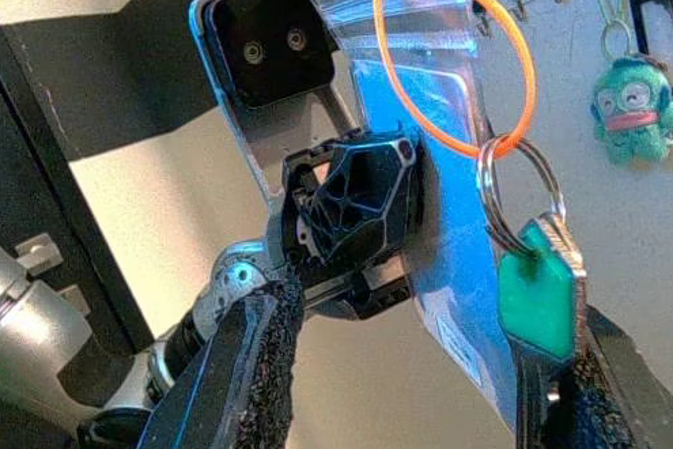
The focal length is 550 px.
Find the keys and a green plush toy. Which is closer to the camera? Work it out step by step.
Keys: pixel (539, 319), depth ≈ 7.9 cm
Green plush toy: pixel (628, 110), depth ≈ 48.1 cm
Depths: 7.9 < 48.1
Closer to the camera: keys
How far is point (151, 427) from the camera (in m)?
0.07
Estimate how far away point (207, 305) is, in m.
0.29
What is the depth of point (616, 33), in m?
0.47
